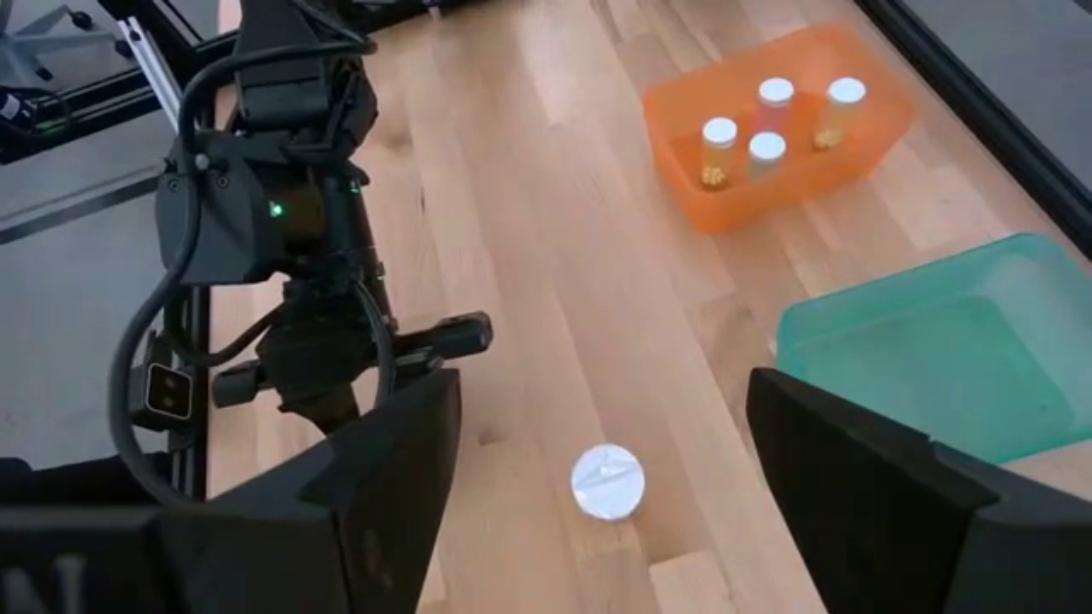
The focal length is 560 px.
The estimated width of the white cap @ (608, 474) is 4.4 centimeters.
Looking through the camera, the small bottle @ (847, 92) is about 44.8 centimeters away.
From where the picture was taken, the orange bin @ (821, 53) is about 48.9 centimeters away.
